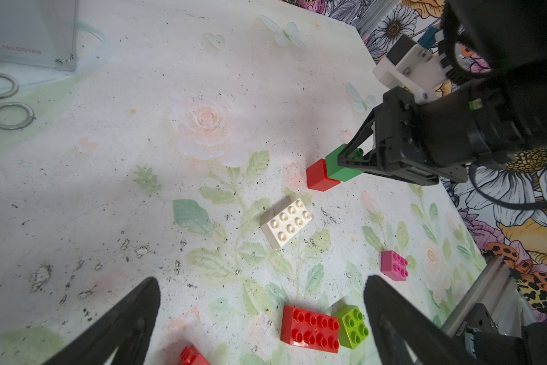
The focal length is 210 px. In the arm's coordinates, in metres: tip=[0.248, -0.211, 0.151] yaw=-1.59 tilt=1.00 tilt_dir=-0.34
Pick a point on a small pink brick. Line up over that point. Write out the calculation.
Small pink brick: at (394, 264)
Spot straight below the gripper: (201, 284)
Gap right in the image ≈ 0.284 m
Gap up in the image ≈ 0.021 m
Image right, in the arm's axes = (cos(yaw), sin(yaw)) = (cos(-1.59), sin(-1.59)) = (-0.019, -1.000)
Image up, in the arm's axes = (-sin(yaw), cos(yaw)) = (1.000, -0.019)
Move = gap right × image right + gap up × image up = 0.284 × (-0.019, -1.000) + 0.021 × (1.000, -0.019) = (0.016, -0.284) m
Target = tip + move = (0.248, -0.211) + (0.016, -0.284) = (0.264, -0.495) m
Length of the move = √(0.016² + (-0.284)²) = 0.284 m
Lined up before moving (within 0.02 m)? 0.284 ≥ 0.02, so no
